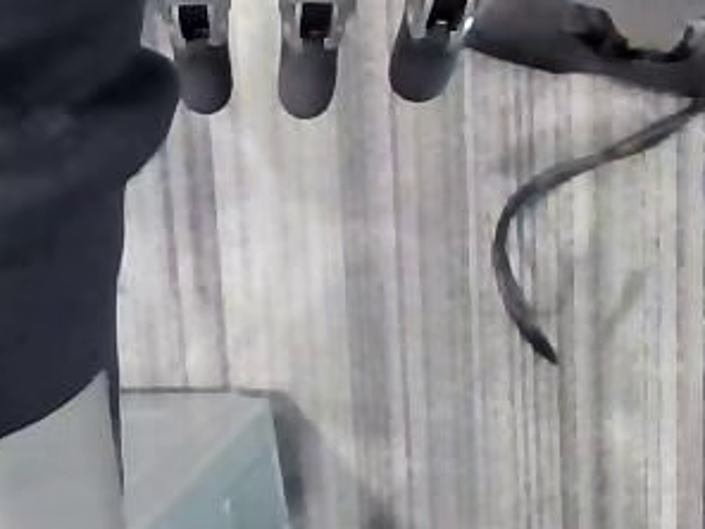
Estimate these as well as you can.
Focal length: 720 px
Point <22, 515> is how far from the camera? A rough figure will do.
Roughly 7 cm.
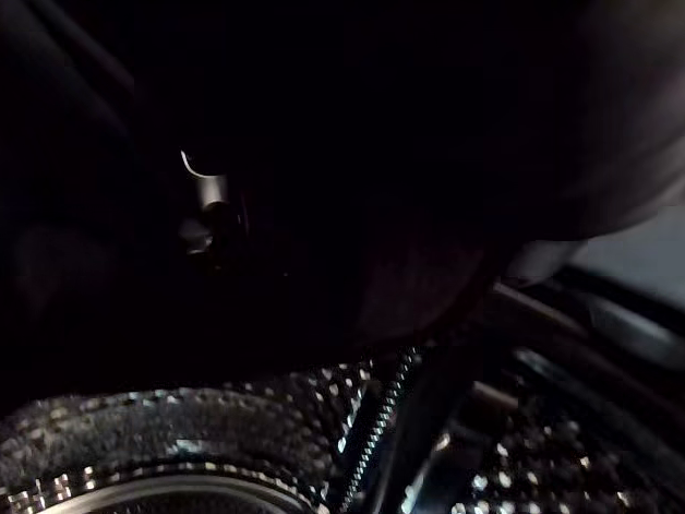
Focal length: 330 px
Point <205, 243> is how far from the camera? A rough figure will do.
Roughly 9 cm.
